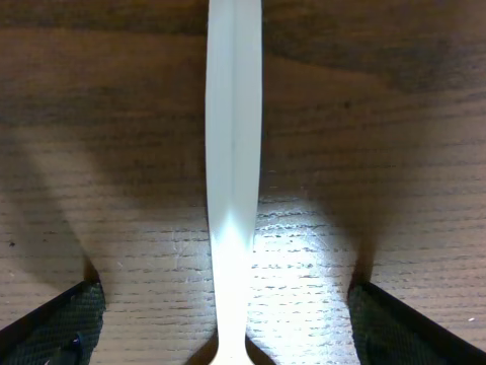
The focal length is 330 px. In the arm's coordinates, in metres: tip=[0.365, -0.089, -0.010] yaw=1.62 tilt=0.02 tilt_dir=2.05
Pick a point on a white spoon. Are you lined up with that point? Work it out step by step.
White spoon: pixel (234, 51)
Going straight down, the gripper lands at: (218, 299)
Offset right in the picture ~ 0.002 m
Offset up in the picture ~ 0.067 m
Picture right, in the arm's axes = (cos(yaw), sin(yaw)) = (cos(1.62), sin(1.62)) = (-0.049, 0.999)
Picture up, in the arm's axes = (-sin(yaw), cos(yaw)) = (-0.999, -0.049)
Move = offset right * picture right + offset up * picture up = 0.002 * (-0.049, 0.999) + 0.067 * (-0.999, -0.049) = (-0.067, -0.001) m
New position = tip + move = (0.365, -0.089) + (-0.067, -0.001) = (0.298, -0.090) m
Length of the move = sqrt((-0.067)**2 + (-0.001)**2) = 0.067 m
Lined up (within 0.02 m)? 0.067 >= 0.02, so no
